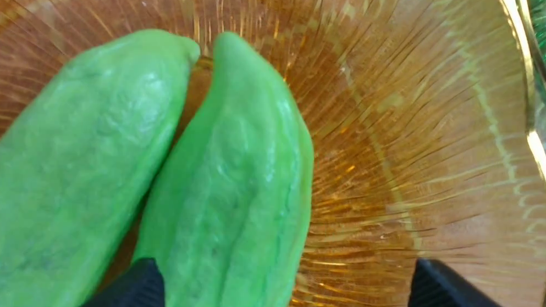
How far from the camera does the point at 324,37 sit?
0.18 meters

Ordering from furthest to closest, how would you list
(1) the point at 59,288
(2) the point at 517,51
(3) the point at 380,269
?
1. (3) the point at 380,269
2. (2) the point at 517,51
3. (1) the point at 59,288

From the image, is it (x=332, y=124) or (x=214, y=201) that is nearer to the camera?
(x=214, y=201)

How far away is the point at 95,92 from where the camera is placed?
0.453 feet

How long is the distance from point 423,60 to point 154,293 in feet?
0.40

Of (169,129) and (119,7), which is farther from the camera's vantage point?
(119,7)

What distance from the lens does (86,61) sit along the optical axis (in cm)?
14.3

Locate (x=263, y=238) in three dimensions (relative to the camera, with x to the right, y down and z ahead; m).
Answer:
(-0.003, 0.023, 0.134)

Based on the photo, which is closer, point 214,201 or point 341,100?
point 214,201

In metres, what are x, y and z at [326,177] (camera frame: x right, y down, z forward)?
(0.020, 0.009, 0.187)

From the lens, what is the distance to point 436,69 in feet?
0.57

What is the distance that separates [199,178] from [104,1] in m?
0.08

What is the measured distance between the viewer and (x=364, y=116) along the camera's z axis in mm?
186

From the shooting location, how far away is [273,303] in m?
0.14

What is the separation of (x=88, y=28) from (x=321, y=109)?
0.282 feet

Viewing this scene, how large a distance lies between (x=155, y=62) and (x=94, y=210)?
4.6cm

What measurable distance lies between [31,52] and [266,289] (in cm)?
11.2

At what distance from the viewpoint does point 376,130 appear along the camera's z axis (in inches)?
7.35

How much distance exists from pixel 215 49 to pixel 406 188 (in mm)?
87

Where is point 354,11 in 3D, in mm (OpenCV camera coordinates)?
(29, -50, 176)

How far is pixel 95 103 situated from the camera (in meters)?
0.14

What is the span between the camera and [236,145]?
0.14 m

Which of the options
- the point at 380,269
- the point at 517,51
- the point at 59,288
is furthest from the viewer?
the point at 380,269
